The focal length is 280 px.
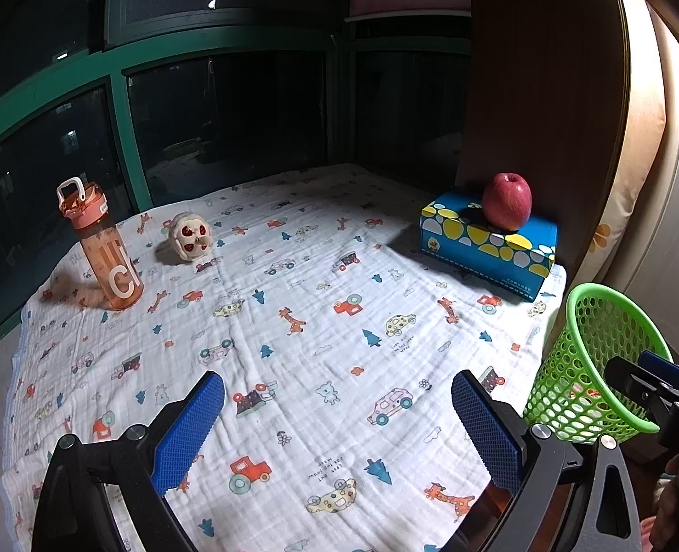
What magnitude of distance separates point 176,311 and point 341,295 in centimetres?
24.9

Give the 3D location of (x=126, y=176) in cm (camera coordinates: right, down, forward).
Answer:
(-46.3, -22.7, 46.3)

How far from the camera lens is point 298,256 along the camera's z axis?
1.554ft

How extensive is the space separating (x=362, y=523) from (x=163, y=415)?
20.3 centimetres

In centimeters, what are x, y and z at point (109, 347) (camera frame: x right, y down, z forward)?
(-34.6, 10.0, 31.0)

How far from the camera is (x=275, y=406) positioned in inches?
10.36

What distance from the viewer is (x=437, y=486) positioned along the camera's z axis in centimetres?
18.8

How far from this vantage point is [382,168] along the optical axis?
824 millimetres

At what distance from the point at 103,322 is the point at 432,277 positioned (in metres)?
0.553

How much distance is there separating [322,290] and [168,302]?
0.813 ft

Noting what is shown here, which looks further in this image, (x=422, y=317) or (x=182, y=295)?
(x=182, y=295)

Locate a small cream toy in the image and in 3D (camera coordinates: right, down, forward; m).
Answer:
(190,241), at (-0.257, -0.062, 0.441)

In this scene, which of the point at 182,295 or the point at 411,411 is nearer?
the point at 411,411

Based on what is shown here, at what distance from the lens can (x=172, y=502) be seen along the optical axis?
166mm

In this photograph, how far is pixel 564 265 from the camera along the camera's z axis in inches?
16.30

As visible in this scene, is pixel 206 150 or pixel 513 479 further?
pixel 206 150

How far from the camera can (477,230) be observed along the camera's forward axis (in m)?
0.376

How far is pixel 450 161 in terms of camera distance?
646 millimetres

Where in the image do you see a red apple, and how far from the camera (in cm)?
[506,207], 33.9 cm

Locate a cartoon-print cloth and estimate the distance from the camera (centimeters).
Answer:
(336, 312), 37.1 centimeters
